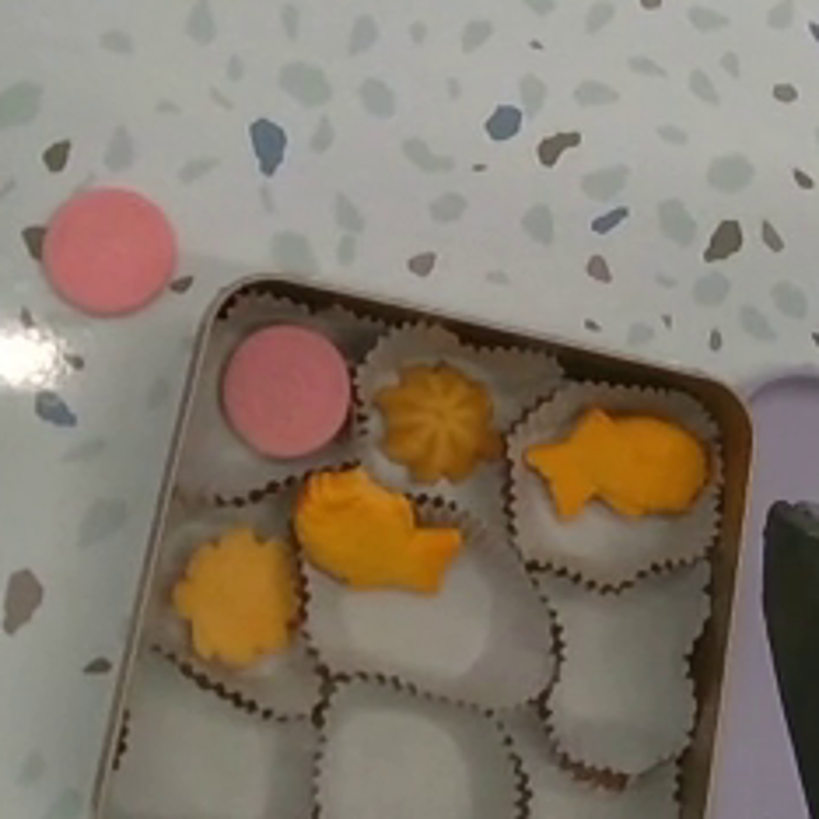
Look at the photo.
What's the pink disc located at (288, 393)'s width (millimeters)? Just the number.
43
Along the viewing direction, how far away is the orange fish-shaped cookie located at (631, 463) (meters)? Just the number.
0.472
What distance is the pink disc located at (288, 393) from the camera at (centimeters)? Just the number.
45.2
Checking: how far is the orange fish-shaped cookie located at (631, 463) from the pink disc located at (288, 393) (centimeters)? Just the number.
12.1
